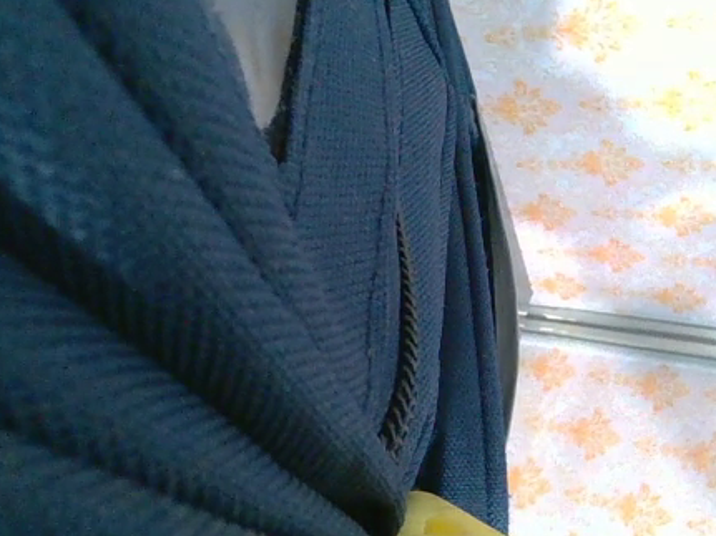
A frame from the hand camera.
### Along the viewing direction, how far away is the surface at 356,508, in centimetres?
7.3 cm.

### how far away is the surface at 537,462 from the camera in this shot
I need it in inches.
29.2 in.

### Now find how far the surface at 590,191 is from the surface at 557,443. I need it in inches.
12.1 in.

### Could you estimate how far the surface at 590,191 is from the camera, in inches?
23.9 in.

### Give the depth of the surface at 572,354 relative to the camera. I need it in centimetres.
79.7 cm.

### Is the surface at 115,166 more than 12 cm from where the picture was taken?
Nope.

